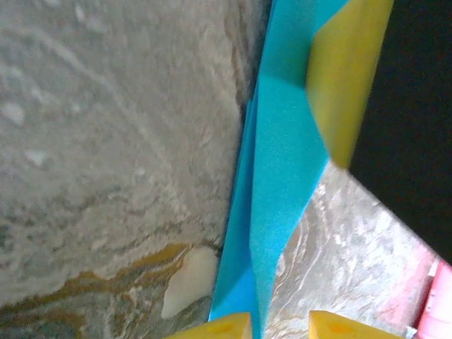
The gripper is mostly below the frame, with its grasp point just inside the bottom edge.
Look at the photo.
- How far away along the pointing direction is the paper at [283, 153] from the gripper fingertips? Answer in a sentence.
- It's 2.3 centimetres.
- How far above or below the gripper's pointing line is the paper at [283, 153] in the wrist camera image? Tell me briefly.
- 4.4 centimetres up in the tool frame.
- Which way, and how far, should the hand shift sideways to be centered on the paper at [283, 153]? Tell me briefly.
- Roughly 0.1 centimetres to the right.
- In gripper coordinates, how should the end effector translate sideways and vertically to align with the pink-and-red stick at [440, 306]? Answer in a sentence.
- Move the gripper 17.8 centimetres to the right and 18.5 centimetres down.
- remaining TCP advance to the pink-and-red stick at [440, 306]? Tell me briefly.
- 21.2 centimetres from the fingertips.
